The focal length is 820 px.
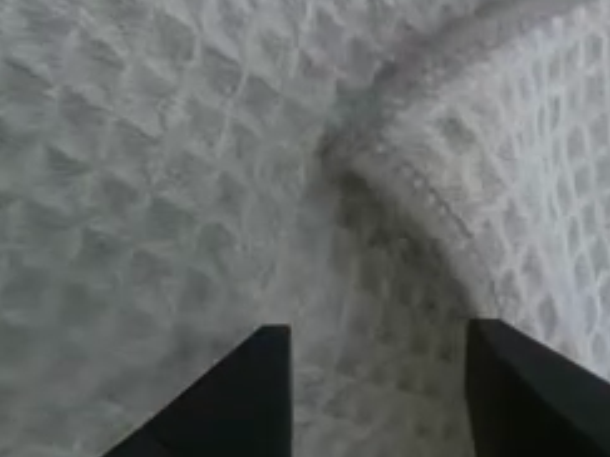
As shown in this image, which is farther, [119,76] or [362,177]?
[362,177]

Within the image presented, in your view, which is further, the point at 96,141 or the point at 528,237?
the point at 528,237

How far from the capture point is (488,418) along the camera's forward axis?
95 mm

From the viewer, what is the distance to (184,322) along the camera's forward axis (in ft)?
0.360

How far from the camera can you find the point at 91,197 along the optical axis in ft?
0.321

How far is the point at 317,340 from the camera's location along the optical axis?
125 mm

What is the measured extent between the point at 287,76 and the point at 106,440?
0.054m

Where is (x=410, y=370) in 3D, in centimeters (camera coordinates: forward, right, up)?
(14.0, 1.8, -2.4)

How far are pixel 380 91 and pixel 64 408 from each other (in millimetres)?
64

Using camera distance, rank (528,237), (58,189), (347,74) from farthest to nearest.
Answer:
(528,237)
(347,74)
(58,189)

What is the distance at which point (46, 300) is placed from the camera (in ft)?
0.317

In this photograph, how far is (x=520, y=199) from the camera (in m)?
0.140

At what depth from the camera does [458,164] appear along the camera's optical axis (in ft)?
0.420

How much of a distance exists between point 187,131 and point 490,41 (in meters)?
0.056

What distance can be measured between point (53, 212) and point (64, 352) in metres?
0.018

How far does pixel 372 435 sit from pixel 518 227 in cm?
4.3

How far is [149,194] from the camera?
103mm

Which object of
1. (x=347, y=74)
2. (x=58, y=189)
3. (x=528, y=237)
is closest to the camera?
(x=58, y=189)

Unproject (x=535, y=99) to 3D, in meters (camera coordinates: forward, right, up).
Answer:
(0.141, 0.040, 0.022)

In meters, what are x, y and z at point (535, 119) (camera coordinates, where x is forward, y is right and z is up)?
(0.141, 0.040, 0.019)

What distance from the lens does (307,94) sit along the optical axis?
0.116 meters

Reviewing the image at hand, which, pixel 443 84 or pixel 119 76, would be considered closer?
pixel 119 76
